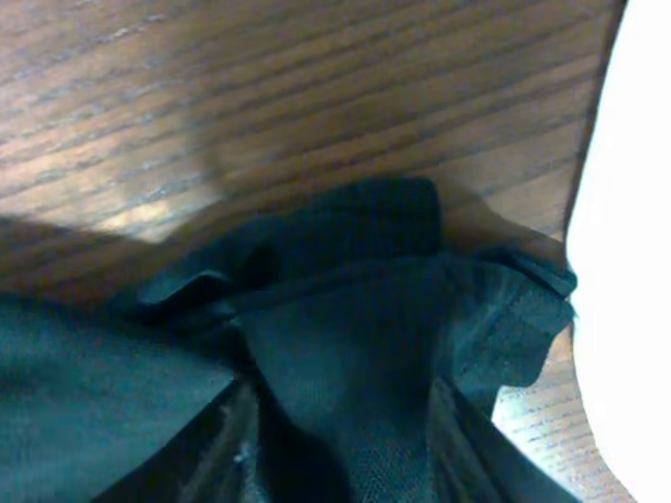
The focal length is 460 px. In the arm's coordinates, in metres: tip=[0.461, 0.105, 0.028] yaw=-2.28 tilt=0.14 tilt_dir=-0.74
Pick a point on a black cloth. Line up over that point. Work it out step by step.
Black cloth: at (359, 322)
Going straight down, the gripper lands at: (340, 400)
Offset right in the picture ≈ 0.005 m
Offset up in the picture ≈ 0.015 m
Picture right, in the arm's axes = (cos(yaw), sin(yaw)) = (cos(-2.28), sin(-2.28)) = (-0.651, -0.759)
Picture up, in the arm's axes = (-sin(yaw), cos(yaw)) = (0.759, -0.651)
Move = offset right × picture right + offset up × picture up = 0.005 × (-0.651, -0.759) + 0.015 × (0.759, -0.651) = (0.008, -0.014) m
New position = tip + move = (0.461, 0.105) + (0.008, -0.014) = (0.469, 0.091) m
Length of the move = √(0.008² + (-0.014)²) = 0.016 m
Lined up already (within 0.02 m)? 0.016 < 0.02, so yes
